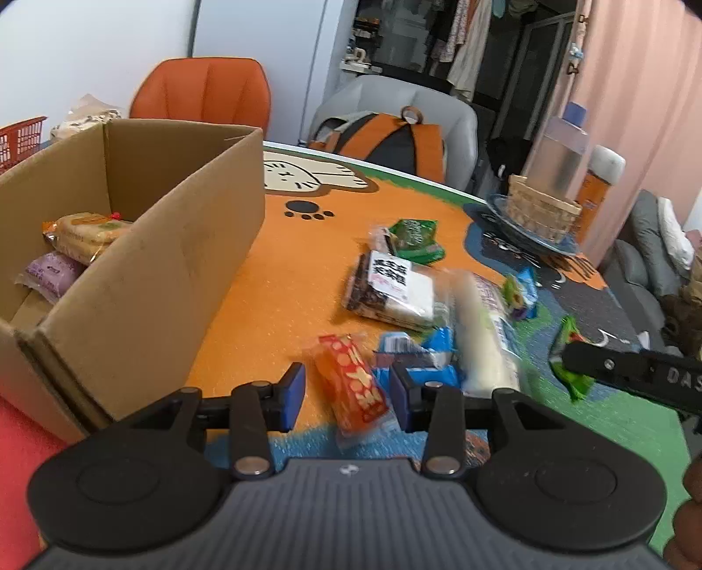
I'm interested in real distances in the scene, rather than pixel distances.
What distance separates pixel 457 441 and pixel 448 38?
262.7 cm

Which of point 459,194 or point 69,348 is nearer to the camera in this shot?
point 69,348

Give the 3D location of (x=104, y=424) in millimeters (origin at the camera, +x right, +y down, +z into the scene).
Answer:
(-79, 43, 78)

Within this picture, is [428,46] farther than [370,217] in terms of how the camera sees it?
Yes

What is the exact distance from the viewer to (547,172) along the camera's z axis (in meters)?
0.34

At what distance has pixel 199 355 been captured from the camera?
0.576ft

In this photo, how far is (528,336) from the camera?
0.833 ft

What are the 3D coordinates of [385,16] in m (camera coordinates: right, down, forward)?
(0.365, -2.668, 2.293)

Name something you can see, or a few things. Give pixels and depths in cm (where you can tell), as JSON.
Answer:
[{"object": "red-orange snack packet", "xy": [353, 386], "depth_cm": 14.8}, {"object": "black-and-white cake packet", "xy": [393, 290], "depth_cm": 21.9}, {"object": "yellow packet", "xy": [86, 233], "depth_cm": 14.9}, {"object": "long white packet", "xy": [481, 333], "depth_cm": 20.0}, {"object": "purple packet", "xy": [53, 272]}, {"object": "red basket", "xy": [20, 140]}]

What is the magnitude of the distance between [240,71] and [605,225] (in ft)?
6.55

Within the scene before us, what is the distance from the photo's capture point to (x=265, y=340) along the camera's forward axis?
7.73 inches

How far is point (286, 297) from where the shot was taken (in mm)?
231

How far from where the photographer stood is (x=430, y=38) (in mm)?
2181

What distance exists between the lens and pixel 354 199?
389 millimetres

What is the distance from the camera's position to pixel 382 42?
2.45m

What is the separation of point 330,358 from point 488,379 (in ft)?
0.31

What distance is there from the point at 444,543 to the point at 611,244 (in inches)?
87.92

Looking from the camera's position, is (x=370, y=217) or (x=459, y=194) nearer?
(x=370, y=217)
